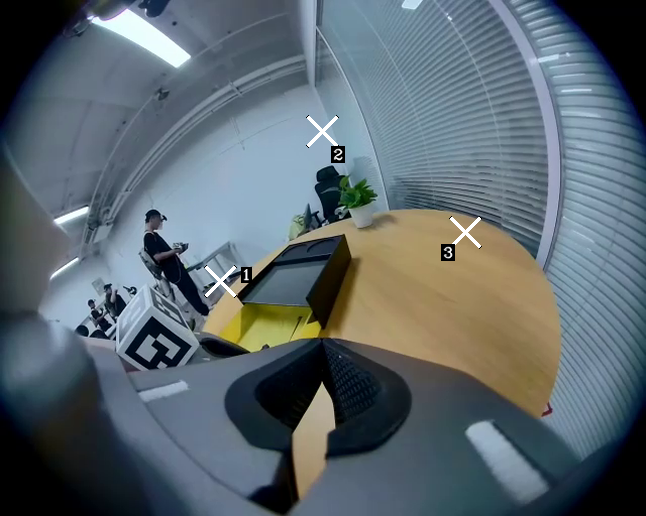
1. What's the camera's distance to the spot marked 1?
2.93 m
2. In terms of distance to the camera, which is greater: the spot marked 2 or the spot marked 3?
the spot marked 2
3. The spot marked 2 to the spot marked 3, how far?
2.45 m
